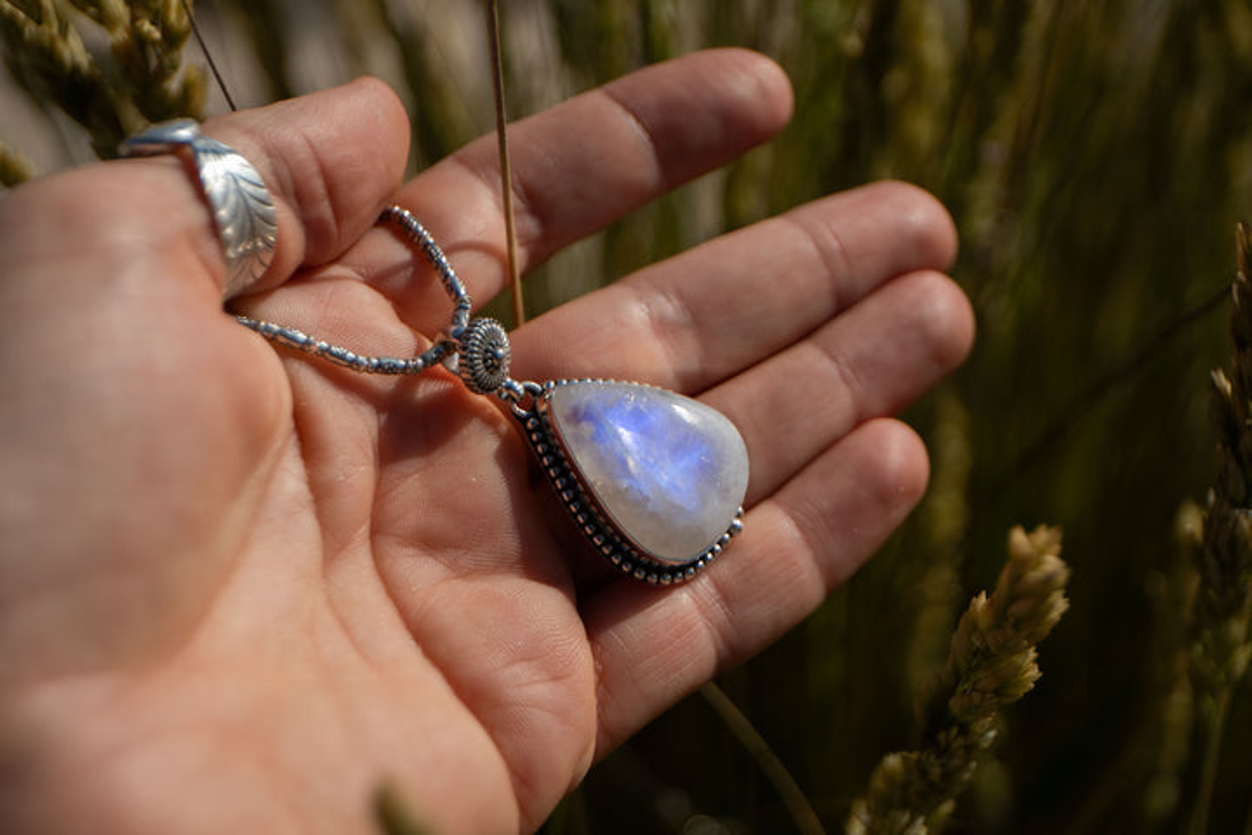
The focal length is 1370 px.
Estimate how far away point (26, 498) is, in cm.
16.7
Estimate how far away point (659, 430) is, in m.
0.23
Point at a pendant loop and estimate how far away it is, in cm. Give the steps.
Location: (484, 355)
Opposite edges: (482, 394), (486, 319)
Apparent size = sqrt((486 - 482)^2 + (394 - 319)^2) = 75 px
True size: about 1.2 cm
Depth = focal length * true size / apparent size = 1370 * 1.2 / 75 = 21.9 cm
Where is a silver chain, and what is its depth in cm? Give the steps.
Location: (444, 345)
Opposite edges: (235, 317), (506, 345)
Apparent size = sqrt((506 - 235)^2 + (345 - 317)^2) = 272 px
True size: about 4.4 cm
Depth = focal length * true size / apparent size = 1370 * 4.4 / 272 = 22.2 cm
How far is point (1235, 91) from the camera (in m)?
0.23
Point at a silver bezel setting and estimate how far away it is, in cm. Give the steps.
Location: (595, 510)
Opposite edges: (517, 413), (682, 581)
Apparent size = sqrt((682 - 517)^2 + (581 - 413)^2) = 235 px
True size: about 3.8 cm
Depth = focal length * true size / apparent size = 1370 * 3.8 / 235 = 22.2 cm
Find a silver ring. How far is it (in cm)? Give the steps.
Location: (221, 195)
Opposite edges: (167, 122), (268, 265)
Apparent size = sqrt((268 - 167)^2 + (265 - 122)^2) = 175 px
True size: about 2.5 cm
Depth = focal length * true size / apparent size = 1370 * 2.5 / 175 = 19.6 cm
